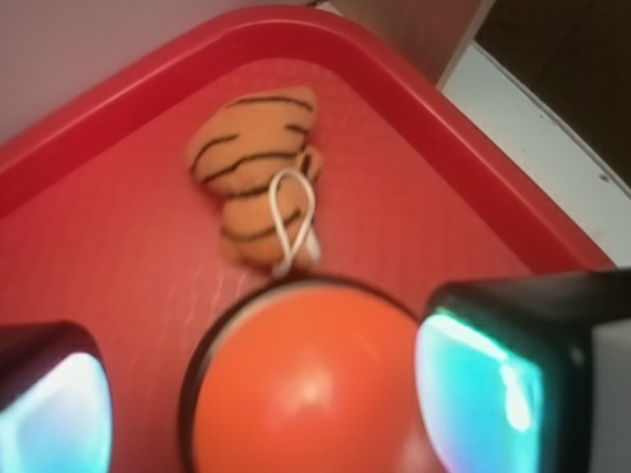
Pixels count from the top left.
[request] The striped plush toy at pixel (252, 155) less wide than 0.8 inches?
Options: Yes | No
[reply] No
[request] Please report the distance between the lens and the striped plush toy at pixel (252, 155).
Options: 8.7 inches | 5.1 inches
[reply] 5.1 inches
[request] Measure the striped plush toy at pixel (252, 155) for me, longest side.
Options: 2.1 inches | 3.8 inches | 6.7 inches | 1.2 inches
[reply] 2.1 inches
